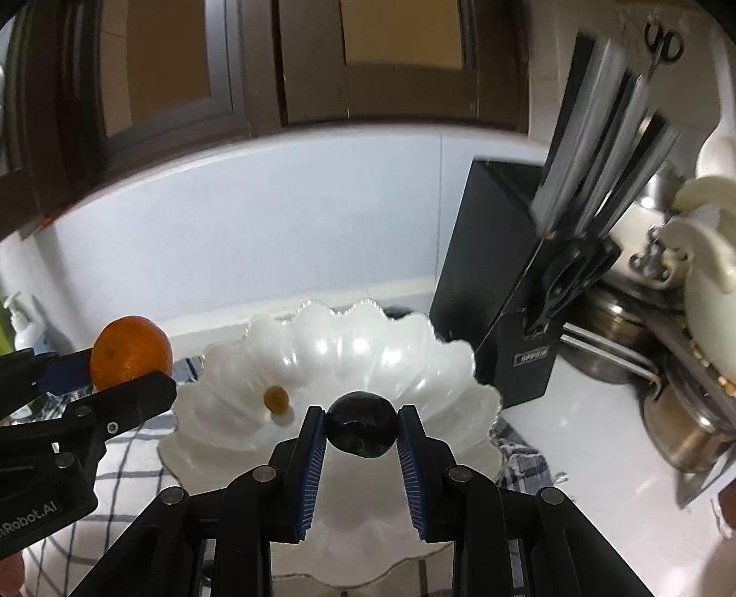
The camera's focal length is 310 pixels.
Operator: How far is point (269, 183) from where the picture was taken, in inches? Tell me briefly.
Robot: Point (269, 183) sits 12.3 in from the camera.
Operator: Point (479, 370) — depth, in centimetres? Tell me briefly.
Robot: Measured from the camera, point (479, 370) is 28.2 cm away.
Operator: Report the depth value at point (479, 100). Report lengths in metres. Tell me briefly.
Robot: The z-distance from the camera to point (479, 100) is 0.363 m.
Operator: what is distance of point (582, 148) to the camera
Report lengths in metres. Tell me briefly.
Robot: From the lens, point (582, 148) is about 0.130 m away.
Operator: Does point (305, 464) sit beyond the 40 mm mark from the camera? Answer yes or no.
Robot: yes
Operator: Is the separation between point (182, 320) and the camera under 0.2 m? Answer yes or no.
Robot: no
